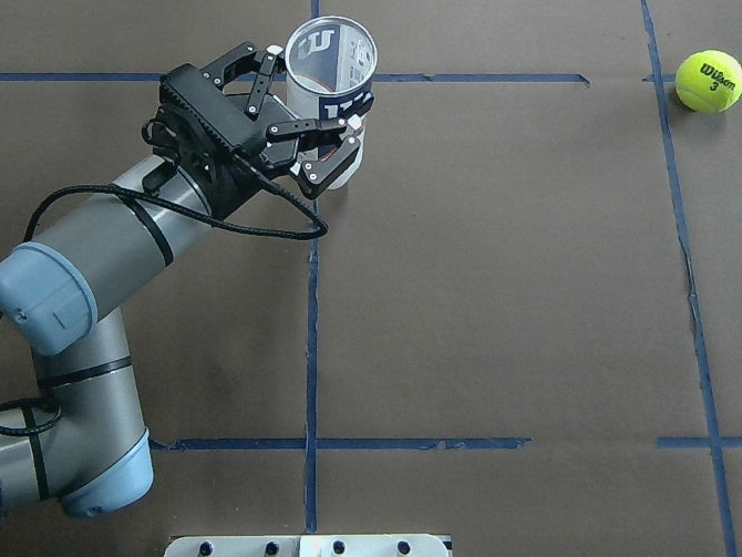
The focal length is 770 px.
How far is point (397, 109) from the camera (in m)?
0.885
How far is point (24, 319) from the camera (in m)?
0.510
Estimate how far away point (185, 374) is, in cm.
77.8
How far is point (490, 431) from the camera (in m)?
0.761
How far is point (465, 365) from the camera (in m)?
0.784
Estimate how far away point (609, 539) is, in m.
0.730
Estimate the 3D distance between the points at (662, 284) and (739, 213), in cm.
12.2
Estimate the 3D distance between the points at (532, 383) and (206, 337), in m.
0.333
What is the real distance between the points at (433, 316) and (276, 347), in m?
0.165
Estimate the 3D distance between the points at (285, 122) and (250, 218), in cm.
23.4
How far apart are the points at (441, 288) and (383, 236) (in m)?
0.082
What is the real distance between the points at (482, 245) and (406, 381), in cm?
16.5
